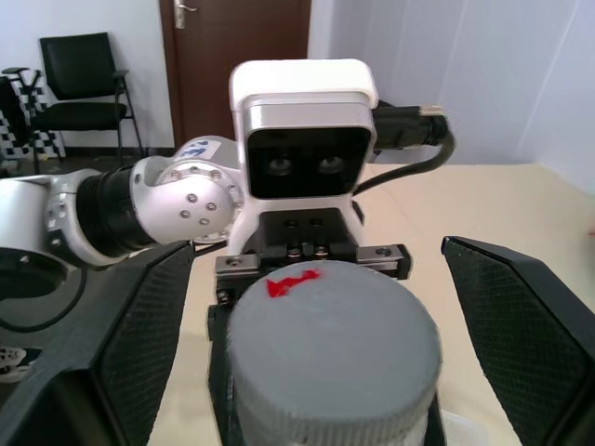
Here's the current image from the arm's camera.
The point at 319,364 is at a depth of 0.067 m.
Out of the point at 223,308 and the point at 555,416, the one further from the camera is the point at 223,308.
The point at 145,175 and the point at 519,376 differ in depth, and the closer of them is the point at 519,376.
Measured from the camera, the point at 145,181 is 0.223 m away.
